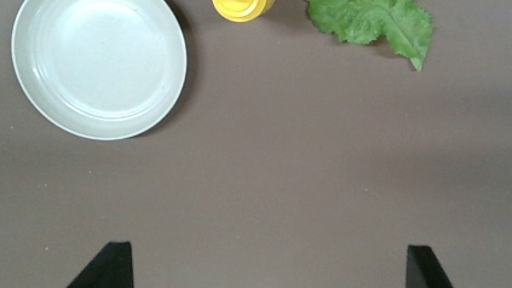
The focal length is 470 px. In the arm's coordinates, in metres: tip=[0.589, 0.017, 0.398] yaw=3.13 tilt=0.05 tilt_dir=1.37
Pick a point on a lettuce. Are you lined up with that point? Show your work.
Lettuce: at (372, 1)
Spot straight below the gripper: (294, 81)
Error right in the picture ≈ 0.088 m
Error up in the picture ≈ 0.092 m
Picture right, in the arm's axes = (cos(yaw), sin(yaw)) = (cos(3.13), sin(3.13)) = (-1.000, 0.012)
Picture up, in the arm's axes = (-sin(yaw), cos(yaw)) = (-0.012, -1.000)
Move = error right * picture right + error up * picture up = 0.088 * (-1.000, 0.012) + 0.092 * (-0.012, -1.000) = (-0.089, -0.091) m
New position = tip + move = (0.589, 0.017) + (-0.089, -0.091) = (0.500, -0.074) m
Distance to move = sqrt((-0.089)^2 + (-0.091)^2) = 0.127 m
Lined up (within 0.02 m)? 0.127 >= 0.02, so no
